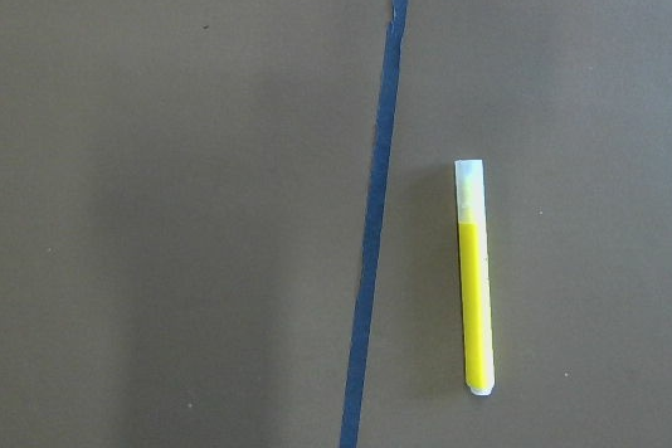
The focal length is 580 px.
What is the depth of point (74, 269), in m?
0.336
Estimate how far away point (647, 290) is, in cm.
33.9
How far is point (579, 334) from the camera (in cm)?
33.9
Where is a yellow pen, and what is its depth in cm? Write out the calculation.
Location: (480, 373)
Endpoints: (468, 160), (481, 395)
Size in pixels = √((481 - 468)² + (395 - 160)²) = 235 px
Real size ≈ 13.5 cm
Distance = focal length × real size / size in pixels = 580 × 13.5 / 235 = 33.3 cm
